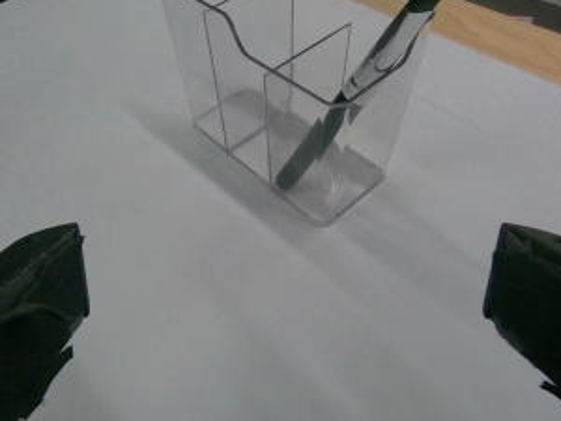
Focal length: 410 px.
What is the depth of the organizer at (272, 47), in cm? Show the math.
Physical size ≈ 13.0 cm
Edge pixels: (179, 65), (398, 131)
Apparent size = sqrt((398 - 179)^2 + (131 - 65)^2) = 229 px
Depth = focal length * physical size / apparent size = 410 * 13.0 / 229 = 23.3 cm
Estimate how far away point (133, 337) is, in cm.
20.0
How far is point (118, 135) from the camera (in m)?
0.29
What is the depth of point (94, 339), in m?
0.20
